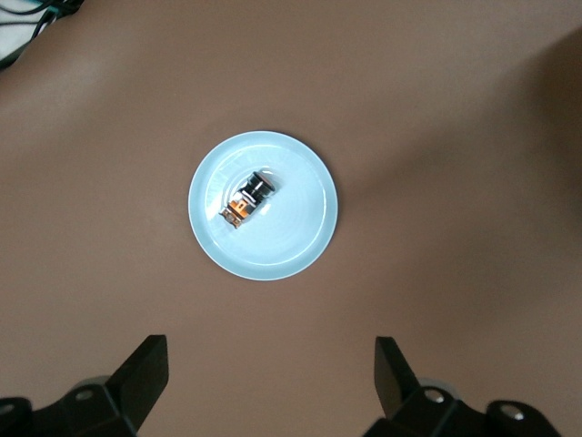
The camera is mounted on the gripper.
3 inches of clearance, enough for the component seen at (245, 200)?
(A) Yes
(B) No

(A)

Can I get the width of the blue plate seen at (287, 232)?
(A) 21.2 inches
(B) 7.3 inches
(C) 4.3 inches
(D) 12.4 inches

(B)

